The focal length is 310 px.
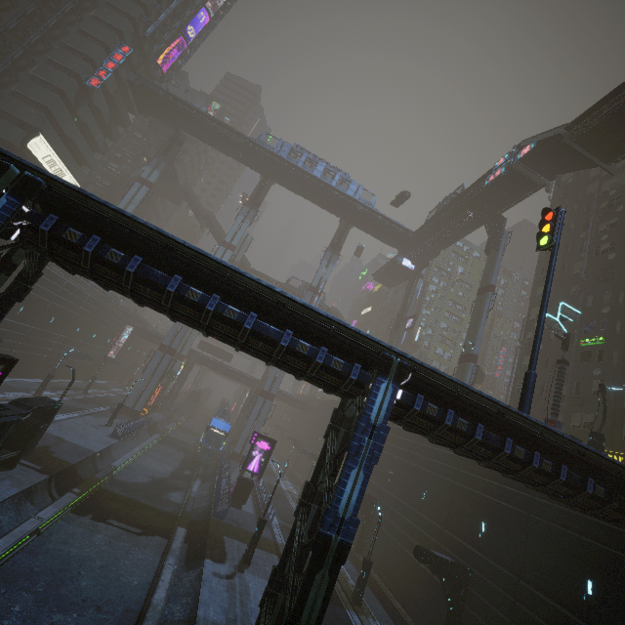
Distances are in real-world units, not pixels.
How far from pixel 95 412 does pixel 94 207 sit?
34699mm

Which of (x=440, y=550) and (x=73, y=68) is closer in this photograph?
(x=440, y=550)

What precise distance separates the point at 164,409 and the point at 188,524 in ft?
132

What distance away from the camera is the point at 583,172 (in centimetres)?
4081

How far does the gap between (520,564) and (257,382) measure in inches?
2031

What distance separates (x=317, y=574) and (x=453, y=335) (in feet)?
220

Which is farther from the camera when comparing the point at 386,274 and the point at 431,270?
the point at 431,270

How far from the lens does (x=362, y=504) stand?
2964 centimetres

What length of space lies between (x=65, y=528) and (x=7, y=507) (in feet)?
9.89

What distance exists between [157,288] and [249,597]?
16.1 metres

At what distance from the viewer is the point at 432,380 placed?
11.5 meters

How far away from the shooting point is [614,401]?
84.3 ft

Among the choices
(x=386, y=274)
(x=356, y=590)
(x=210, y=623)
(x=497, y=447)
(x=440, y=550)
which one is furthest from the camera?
(x=386, y=274)

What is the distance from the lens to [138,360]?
7394 cm

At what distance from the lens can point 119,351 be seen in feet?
199

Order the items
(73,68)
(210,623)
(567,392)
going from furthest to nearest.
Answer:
1. (73,68)
2. (567,392)
3. (210,623)

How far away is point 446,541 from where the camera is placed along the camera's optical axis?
69.0ft

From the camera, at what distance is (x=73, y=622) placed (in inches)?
456

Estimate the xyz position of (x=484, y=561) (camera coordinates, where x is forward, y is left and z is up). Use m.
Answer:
(18.11, -9.99, -14.40)

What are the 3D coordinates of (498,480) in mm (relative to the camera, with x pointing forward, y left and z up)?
(19672, -11711, -10604)

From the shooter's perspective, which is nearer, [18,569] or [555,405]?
[18,569]

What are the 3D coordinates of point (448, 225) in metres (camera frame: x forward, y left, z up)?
(44.72, -19.49, 12.51)

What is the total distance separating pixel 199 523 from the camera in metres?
22.4
